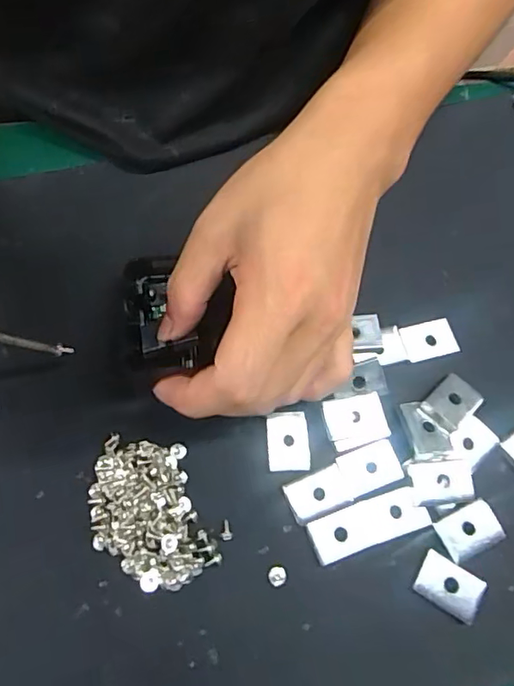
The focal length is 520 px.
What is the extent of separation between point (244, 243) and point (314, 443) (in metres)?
0.107

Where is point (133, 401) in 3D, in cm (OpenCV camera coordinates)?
(-6.3, 2.9, 25.8)

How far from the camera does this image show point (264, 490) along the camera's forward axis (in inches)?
9.98

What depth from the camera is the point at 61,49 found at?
249 mm

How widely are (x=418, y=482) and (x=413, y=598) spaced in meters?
0.051

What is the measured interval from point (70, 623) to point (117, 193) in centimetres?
22.1

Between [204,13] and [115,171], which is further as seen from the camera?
[115,171]

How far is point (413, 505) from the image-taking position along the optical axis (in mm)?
256

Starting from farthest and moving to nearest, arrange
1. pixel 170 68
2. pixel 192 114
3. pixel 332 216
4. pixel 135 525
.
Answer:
pixel 192 114 > pixel 170 68 > pixel 135 525 > pixel 332 216

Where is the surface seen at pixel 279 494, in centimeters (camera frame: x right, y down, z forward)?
(1.0, 7.2, 25.3)

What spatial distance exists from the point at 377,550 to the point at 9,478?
6.95 inches

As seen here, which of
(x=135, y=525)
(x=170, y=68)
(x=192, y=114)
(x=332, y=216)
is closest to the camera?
(x=332, y=216)

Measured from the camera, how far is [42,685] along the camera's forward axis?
21.8 cm

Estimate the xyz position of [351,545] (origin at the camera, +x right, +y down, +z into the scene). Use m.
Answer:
(0.042, 0.092, 0.249)

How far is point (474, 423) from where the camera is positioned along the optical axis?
0.273 m

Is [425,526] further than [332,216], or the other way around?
[425,526]

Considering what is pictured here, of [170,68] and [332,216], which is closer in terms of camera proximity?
[332,216]

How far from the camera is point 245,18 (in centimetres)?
24.0

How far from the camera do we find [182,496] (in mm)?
247

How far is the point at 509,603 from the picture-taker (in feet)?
0.836

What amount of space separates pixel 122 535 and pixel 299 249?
0.150m

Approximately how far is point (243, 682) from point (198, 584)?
4.4cm

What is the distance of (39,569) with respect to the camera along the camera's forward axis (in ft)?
0.753
